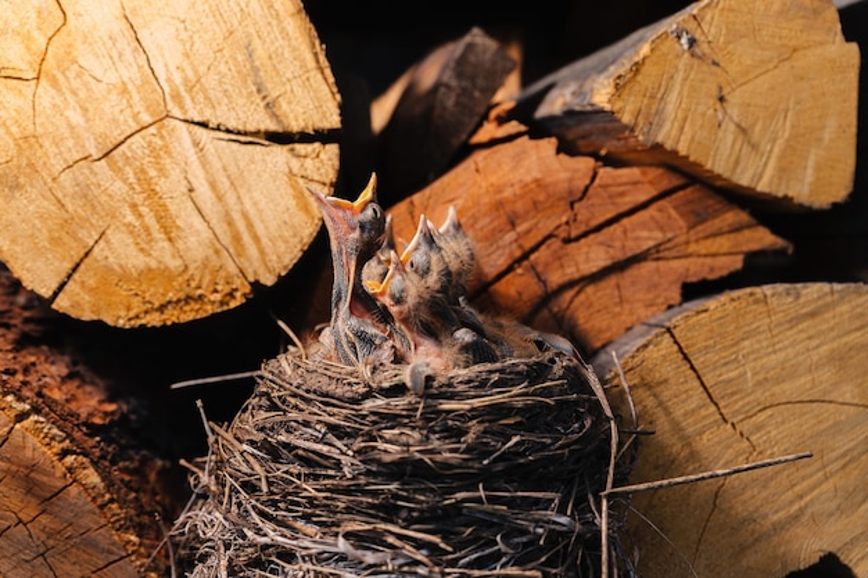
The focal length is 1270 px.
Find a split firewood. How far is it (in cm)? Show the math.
Pixel: (584, 236)
Opposite edges: (390, 211), (784, 250)
Apparent span = √((784 − 390)² + (250 − 211)²) = 396 px
True span ≈ 13.7 cm
Depth = focal length × true span / apparent span = 1270 × 13.7 / 396 = 43.9 cm
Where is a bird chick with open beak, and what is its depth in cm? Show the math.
Pixel: (348, 290)
Opposite edges: (362, 366), (370, 176)
Apparent span = √((370 − 362)² + (366 − 176)²) = 190 px
True span ≈ 6.0 cm
Depth = focal length × true span / apparent span = 1270 × 6.0 / 190 = 40.1 cm
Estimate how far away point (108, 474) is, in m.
0.405
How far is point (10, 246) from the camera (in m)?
0.383
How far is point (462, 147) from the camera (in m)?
0.483
